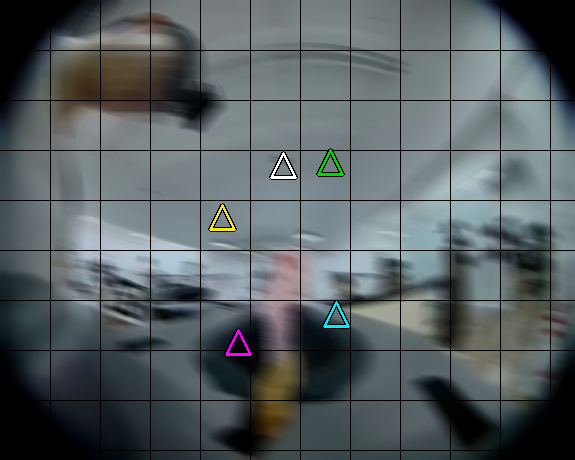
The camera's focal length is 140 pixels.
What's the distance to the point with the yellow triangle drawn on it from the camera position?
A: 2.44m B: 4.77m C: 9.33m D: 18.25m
B: 4.77m
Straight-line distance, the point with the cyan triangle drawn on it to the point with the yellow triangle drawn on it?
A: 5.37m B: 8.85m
A: 5.37m
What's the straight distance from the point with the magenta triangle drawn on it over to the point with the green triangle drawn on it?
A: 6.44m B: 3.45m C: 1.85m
B: 3.45m
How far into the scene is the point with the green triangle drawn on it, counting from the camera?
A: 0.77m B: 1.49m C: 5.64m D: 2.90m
D: 2.90m
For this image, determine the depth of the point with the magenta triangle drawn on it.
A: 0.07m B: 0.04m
B: 0.04m
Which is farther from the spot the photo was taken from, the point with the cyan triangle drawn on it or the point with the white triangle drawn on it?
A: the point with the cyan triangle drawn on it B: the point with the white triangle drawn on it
B: the point with the white triangle drawn on it
